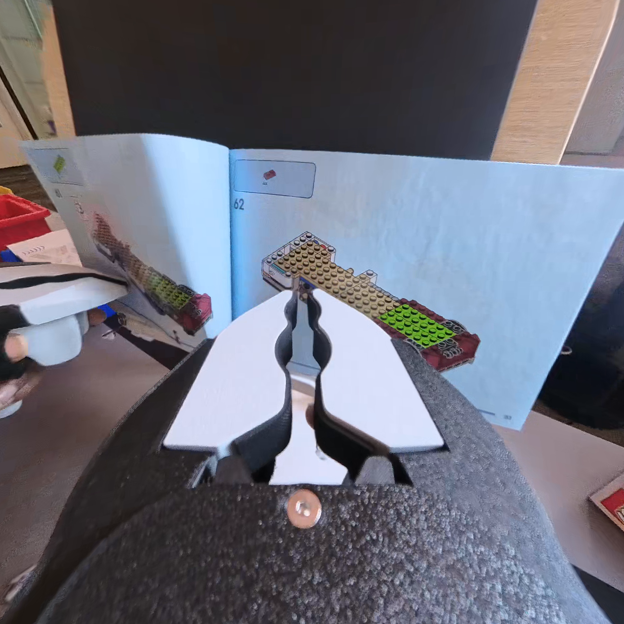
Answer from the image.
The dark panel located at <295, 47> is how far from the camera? Approx. 136 mm
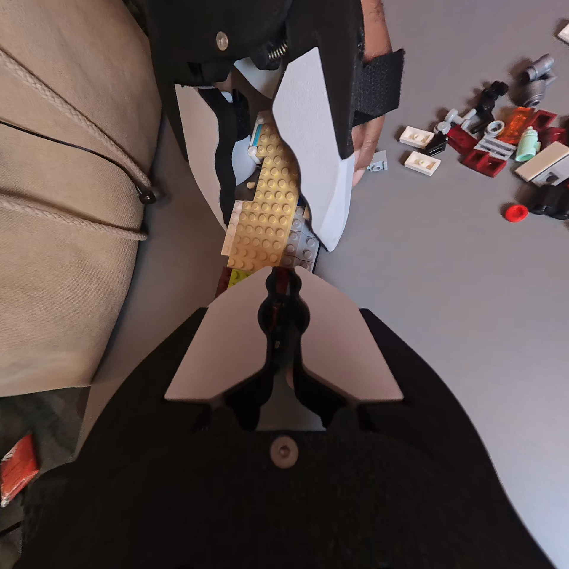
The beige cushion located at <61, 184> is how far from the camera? Approx. 177 mm
